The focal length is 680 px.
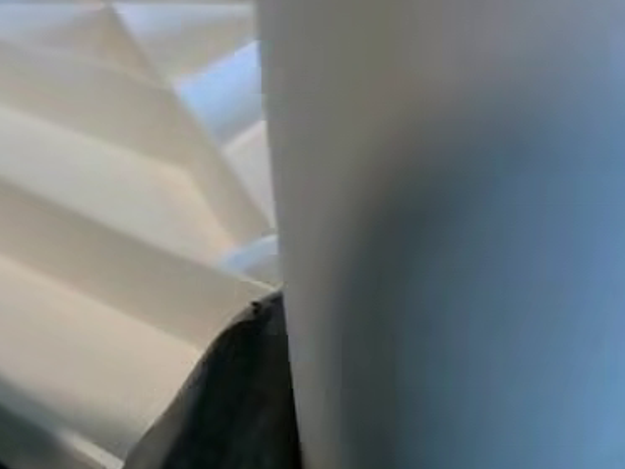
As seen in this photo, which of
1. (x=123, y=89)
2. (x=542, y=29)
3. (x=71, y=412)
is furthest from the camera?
(x=123, y=89)

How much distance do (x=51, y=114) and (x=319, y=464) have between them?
203mm

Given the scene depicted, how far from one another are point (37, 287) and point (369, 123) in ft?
0.449

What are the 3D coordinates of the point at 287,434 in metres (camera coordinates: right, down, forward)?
(-0.002, 0.018, 0.061)

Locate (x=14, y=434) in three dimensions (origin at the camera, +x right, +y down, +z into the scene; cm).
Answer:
(-5.8, 3.9, 13.8)

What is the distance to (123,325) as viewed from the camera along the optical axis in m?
0.159

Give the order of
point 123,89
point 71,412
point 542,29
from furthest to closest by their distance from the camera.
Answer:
point 123,89 > point 71,412 > point 542,29

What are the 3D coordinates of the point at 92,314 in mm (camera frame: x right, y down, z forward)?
(-50, 19, 162)

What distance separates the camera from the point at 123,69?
261mm

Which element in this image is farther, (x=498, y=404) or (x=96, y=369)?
(x=96, y=369)

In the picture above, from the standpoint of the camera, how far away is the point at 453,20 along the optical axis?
0.045 metres

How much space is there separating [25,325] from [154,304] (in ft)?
0.090

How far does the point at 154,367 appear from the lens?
0.148 metres

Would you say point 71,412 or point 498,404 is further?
point 71,412

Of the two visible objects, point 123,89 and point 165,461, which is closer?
point 165,461

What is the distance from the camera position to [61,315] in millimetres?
161

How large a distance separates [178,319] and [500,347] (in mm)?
121

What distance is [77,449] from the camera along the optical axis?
12.7 centimetres

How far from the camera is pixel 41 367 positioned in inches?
5.77

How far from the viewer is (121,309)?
16.3 centimetres

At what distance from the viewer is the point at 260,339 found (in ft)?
0.220

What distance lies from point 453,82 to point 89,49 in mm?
255

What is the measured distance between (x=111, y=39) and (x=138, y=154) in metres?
0.081
